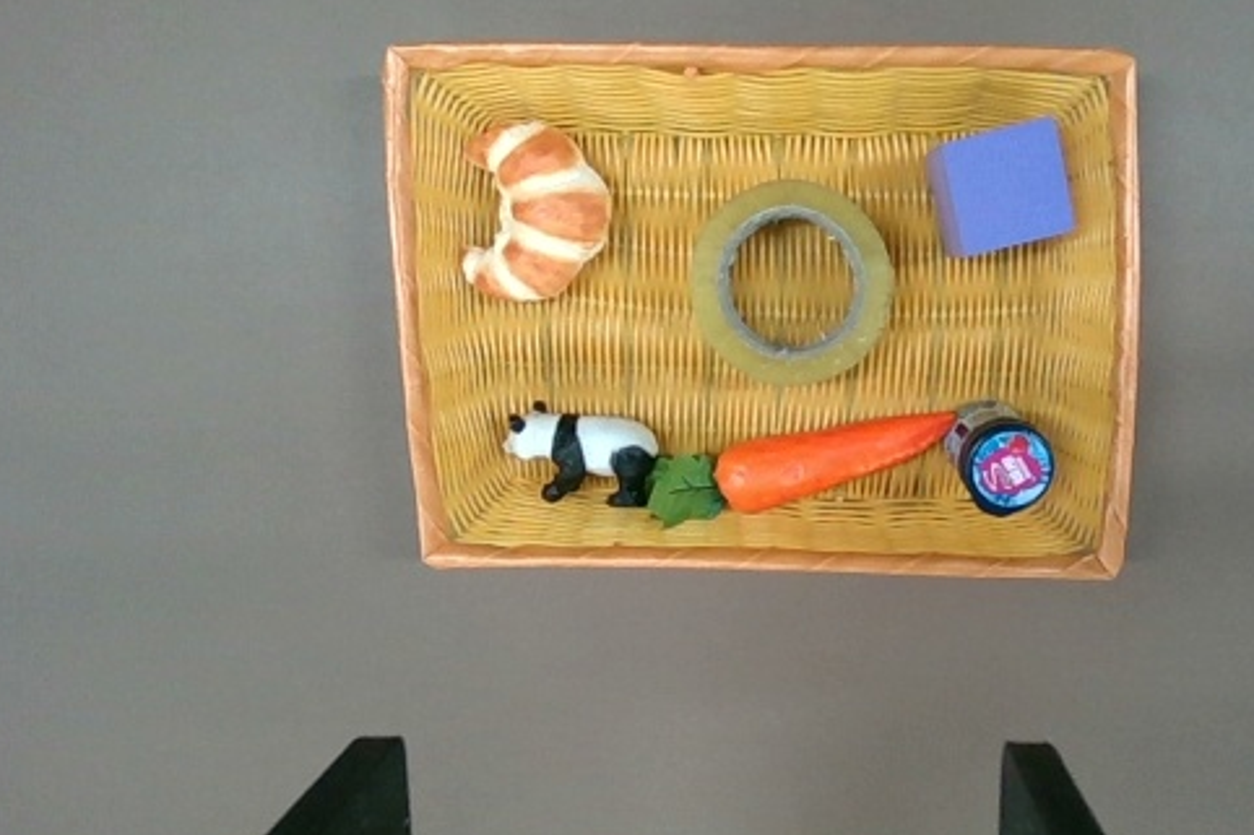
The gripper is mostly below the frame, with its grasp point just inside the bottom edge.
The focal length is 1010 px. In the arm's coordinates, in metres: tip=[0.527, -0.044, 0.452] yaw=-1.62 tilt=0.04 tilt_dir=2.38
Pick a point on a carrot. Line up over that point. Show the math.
Carrot: at (763, 474)
Where the gripper would land: (771, 440)
Gap right in the image ~ -0.005 m
Gap up in the image ~ -0.018 m
Image right, in the arm's axes = (cos(yaw), sin(yaw)) = (cos(-1.62), sin(-1.62)) = (-0.049, -0.999)
Image up, in the arm's axes = (-sin(yaw), cos(yaw)) = (0.999, -0.049)
Move = gap right * image right + gap up * image up = -0.005 * (-0.049, -0.999) + (-0.018) * (0.999, -0.049) = (-0.018, 0.006) m
Goal = tip + move = (0.527, -0.044) + (-0.018, 0.006) = (0.509, -0.038) m
Length of the move = sqrt((-0.018)**2 + 0.006**2) = 0.019 m
Lined up already (within 0.02 m)? 0.019 < 0.02, so yes
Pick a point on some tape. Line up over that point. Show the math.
Tape: at (779, 201)
Where the gripper would land: (771, 440)
Gap right in the image ~ 0.007 m
Gap up in the image ~ 0.136 m
Image right, in the arm's axes = (cos(yaw), sin(yaw)) = (cos(-1.62), sin(-1.62)) = (-0.049, -0.999)
Image up, in the arm's axes = (-sin(yaw), cos(yaw)) = (0.999, -0.049)
Move = gap right * image right + gap up * image up = 0.007 * (-0.049, -0.999) + 0.136 * (0.999, -0.049) = (0.136, -0.014) m
Goal = tip + move = (0.527, -0.044) + (0.136, -0.014) = (0.663, -0.058) m
Length of the move = sqrt(0.136**2 + (-0.014)**2) = 0.137 m
Lined up already (within 0.02 m)? 0.137 >= 0.02, so no
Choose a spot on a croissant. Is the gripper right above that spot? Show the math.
Croissant: at (555, 201)
Where the gripper would land: (771, 440)
Gap right in the image ~ -0.114 m
Gap up in the image ~ 0.138 m
Image right, in the arm's axes = (cos(yaw), sin(yaw)) = (cos(-1.62), sin(-1.62)) = (-0.049, -0.999)
Image up, in the arm's axes = (-sin(yaw), cos(yaw)) = (0.999, -0.049)
Move = gap right * image right + gap up * image up = -0.114 * (-0.049, -0.999) + 0.138 * (0.999, -0.049) = (0.143, 0.107) m
Goal = tip + move = (0.527, -0.044) + (0.143, 0.107) = (0.670, 0.063) m
Length of the move = sqrt(0.143**2 + 0.107**2) = 0.179 m
Lined up (within 0.02 m)? 0.179 >= 0.02, so no
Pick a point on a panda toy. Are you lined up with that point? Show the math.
Panda toy: at (617, 448)
Where the gripper would land: (771, 440)
Gap right in the image ~ -0.088 m
Gap up in the image ~ -0.001 m
Image right, in the arm's axes = (cos(yaw), sin(yaw)) = (cos(-1.62), sin(-1.62)) = (-0.049, -0.999)
Image up, in the arm's axes = (-sin(yaw), cos(yaw)) = (0.999, -0.049)
Move = gap right * image right + gap up * image up = -0.088 * (-0.049, -0.999) + (-0.001) * (0.999, -0.049) = (0.003, 0.088) m
Goal = tip + move = (0.527, -0.044) + (0.003, 0.088) = (0.530, 0.044) m
Length of the move = sqrt(0.003**2 + 0.088**2) = 0.088 m
Lined up (within 0.02 m)? 0.088 >= 0.02, so no
